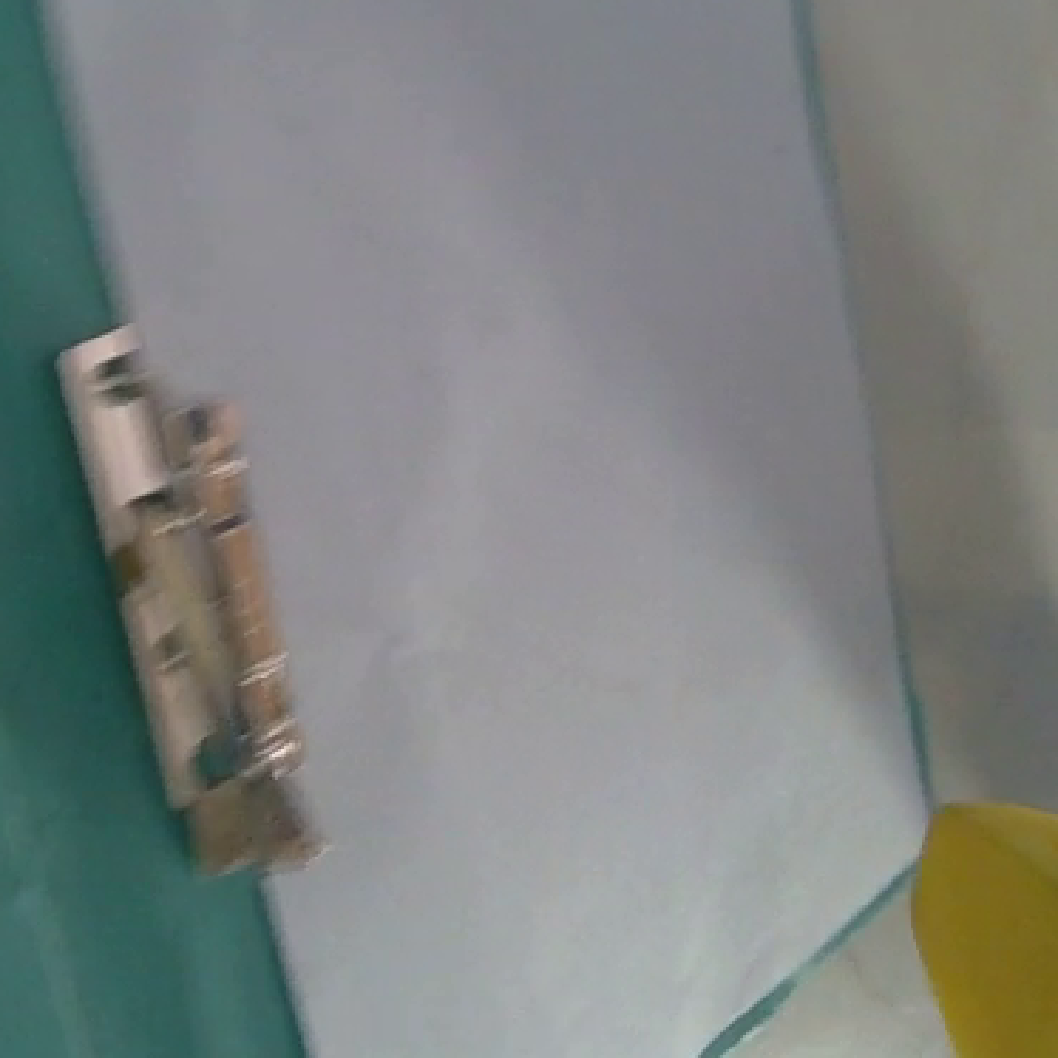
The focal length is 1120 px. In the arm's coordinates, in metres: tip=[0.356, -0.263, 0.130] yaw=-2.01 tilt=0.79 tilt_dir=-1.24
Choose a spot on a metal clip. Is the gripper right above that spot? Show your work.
Metal clip: at (163, 466)
Going straight down, the gripper lands at: (29, 703)
Gap right in the image: about 0.022 m
Gap up in the image: about 0.039 m
Image right, in the arm's axes = (cos(yaw), sin(yaw)) = (cos(-2.01), sin(-2.01)) = (-0.425, -0.905)
Image up, in the arm's axes = (-sin(yaw), cos(yaw)) = (0.905, -0.425)
Move = gap right * image right + gap up * image up = 0.022 * (-0.425, -0.905) + 0.039 * (0.905, -0.425) = (0.026, -0.036) m
Goal = tip + move = (0.356, -0.263) + (0.026, -0.036) = (0.382, -0.299) m
Length of the move = sqrt(0.026^2 + (-0.036)^2) = 0.044 m
Lined up (within 0.02 m)? 0.044 >= 0.02, so no
